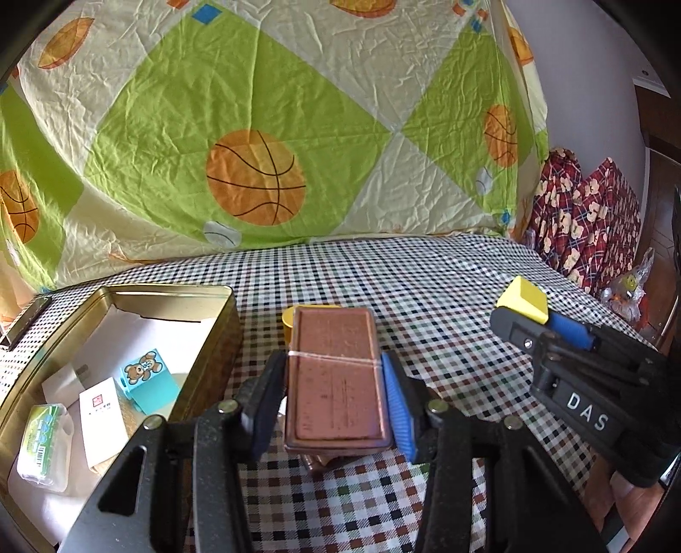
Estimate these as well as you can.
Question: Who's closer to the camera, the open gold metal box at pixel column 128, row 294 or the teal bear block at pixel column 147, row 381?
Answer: the teal bear block

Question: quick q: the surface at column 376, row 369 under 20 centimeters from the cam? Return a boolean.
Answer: true

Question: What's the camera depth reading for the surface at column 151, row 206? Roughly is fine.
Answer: 33 centimeters

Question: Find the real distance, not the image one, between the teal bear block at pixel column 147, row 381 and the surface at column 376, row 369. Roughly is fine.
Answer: 16 centimeters

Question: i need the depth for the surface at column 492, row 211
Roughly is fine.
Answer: 52 centimeters

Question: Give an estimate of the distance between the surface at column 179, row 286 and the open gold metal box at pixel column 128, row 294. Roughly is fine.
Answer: 8 centimeters

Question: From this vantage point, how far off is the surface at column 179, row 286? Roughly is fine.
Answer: 23 centimeters

